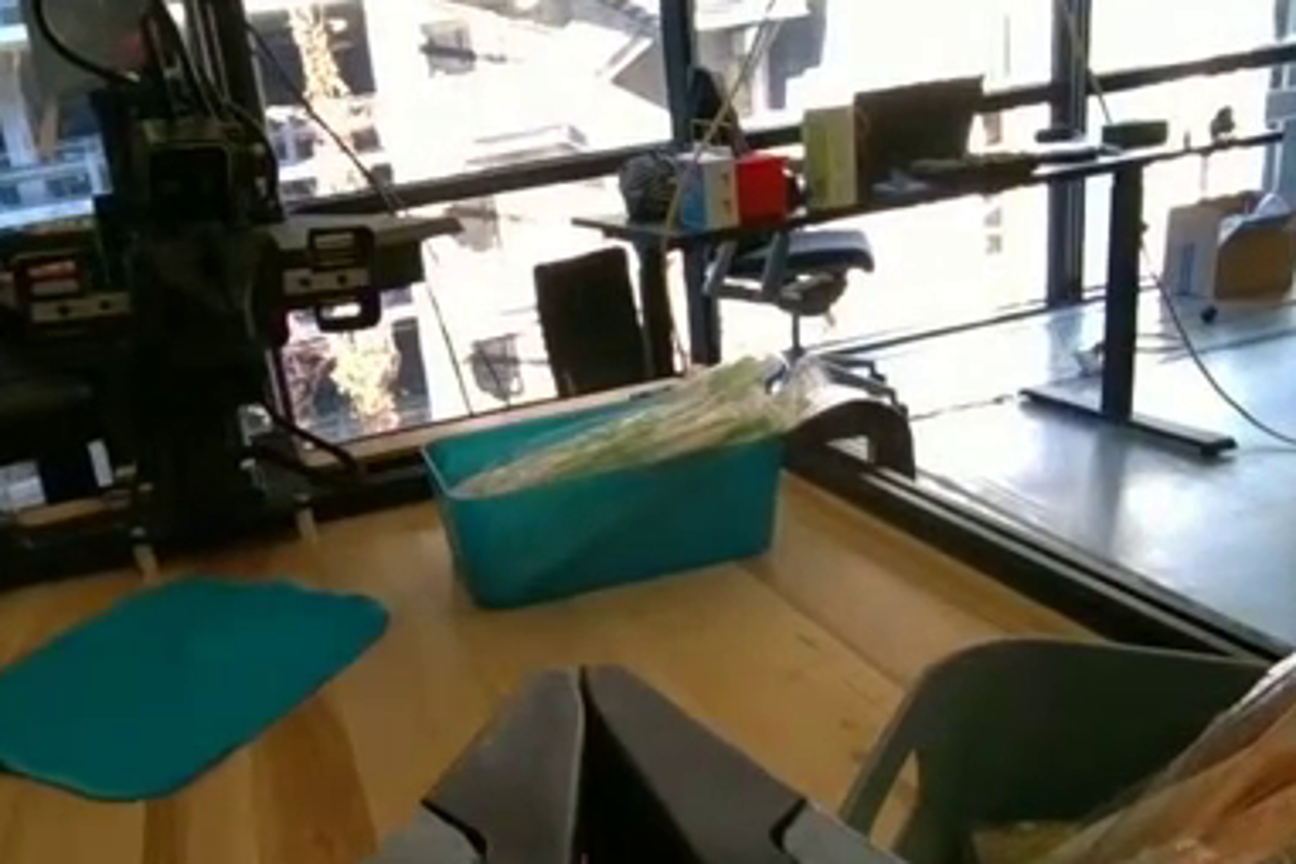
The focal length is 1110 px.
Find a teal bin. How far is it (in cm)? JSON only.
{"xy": [613, 528], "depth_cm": 57.9}
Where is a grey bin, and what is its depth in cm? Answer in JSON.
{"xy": [1045, 722], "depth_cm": 31.4}
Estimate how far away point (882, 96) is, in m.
2.525
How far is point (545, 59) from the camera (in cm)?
357.4
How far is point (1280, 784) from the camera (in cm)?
26.0
